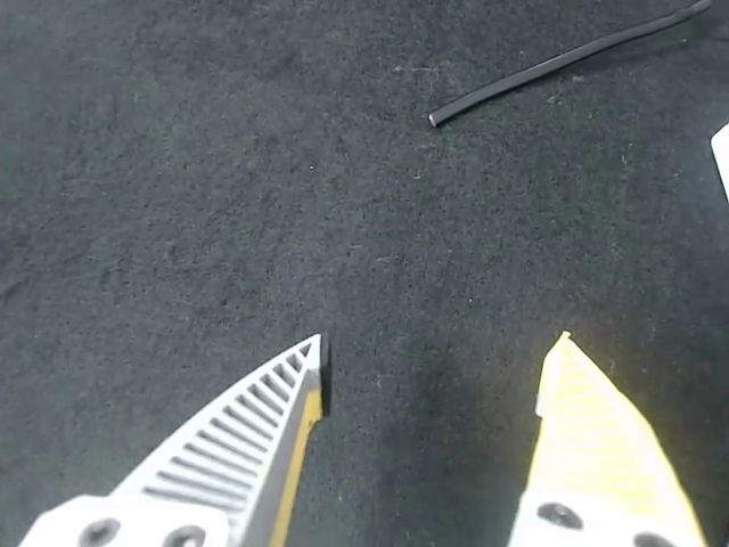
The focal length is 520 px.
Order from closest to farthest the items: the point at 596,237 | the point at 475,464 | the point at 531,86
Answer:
1. the point at 475,464
2. the point at 596,237
3. the point at 531,86

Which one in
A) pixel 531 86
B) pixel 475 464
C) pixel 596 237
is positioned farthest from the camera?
pixel 531 86

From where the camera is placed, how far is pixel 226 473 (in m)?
0.087

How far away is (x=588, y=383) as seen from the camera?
113mm

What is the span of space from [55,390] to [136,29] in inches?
5.72

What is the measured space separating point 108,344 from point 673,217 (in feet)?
0.631

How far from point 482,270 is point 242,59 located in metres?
0.125

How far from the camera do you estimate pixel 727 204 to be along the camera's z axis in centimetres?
17.4

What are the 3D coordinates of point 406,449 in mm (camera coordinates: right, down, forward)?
(16, 54, 156)

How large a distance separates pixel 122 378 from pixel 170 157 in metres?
0.081

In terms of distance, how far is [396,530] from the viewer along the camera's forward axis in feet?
0.488

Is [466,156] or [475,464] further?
[466,156]

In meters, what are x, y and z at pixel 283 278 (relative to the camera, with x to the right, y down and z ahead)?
(-0.023, 0.004, 0.175)

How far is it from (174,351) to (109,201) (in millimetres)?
63

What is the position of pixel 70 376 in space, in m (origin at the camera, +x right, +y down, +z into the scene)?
(-0.091, 0.035, 0.169)

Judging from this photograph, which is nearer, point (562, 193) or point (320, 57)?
point (562, 193)

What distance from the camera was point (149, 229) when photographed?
18.4 cm

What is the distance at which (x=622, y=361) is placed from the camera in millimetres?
160

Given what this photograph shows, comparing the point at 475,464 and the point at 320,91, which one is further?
the point at 320,91

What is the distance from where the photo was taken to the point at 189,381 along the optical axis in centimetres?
16.6

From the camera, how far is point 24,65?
21.2 centimetres

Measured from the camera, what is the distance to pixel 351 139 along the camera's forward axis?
19.1cm

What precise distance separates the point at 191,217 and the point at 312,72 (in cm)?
7.3
